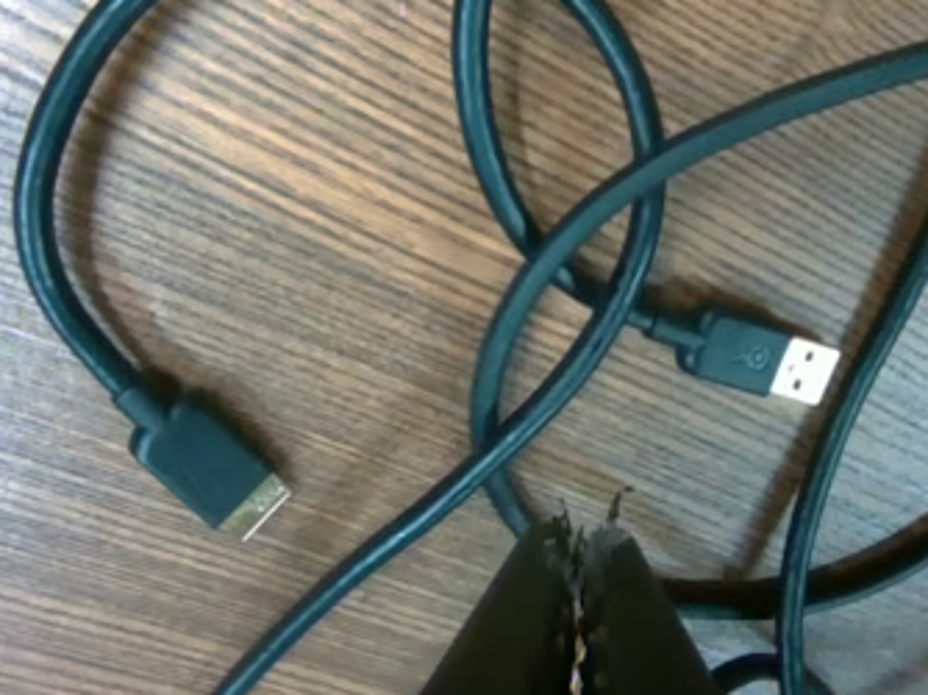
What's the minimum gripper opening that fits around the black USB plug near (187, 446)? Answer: approx. 1.4 cm
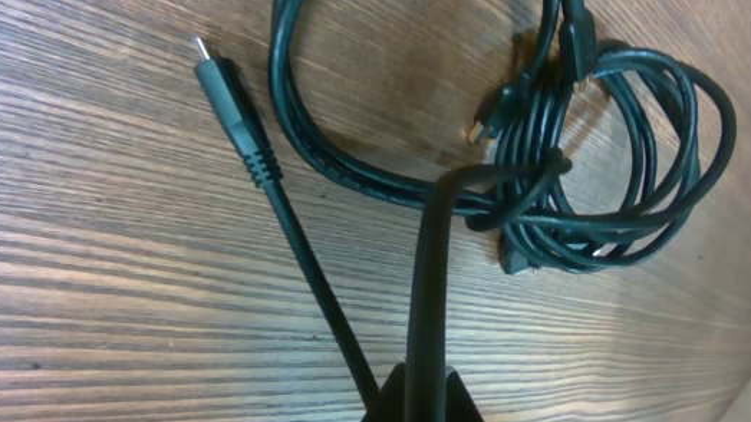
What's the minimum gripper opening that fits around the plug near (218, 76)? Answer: approx. 1.2 cm
